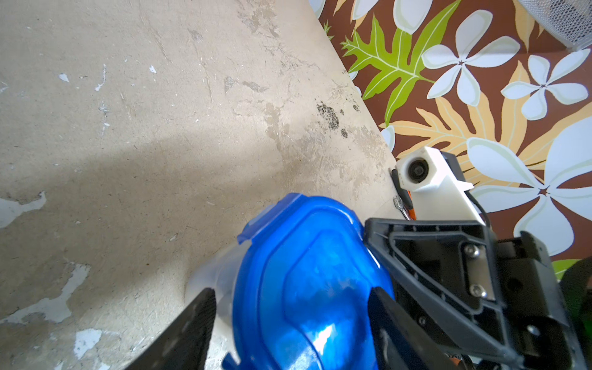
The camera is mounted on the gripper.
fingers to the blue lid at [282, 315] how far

1.9 cm

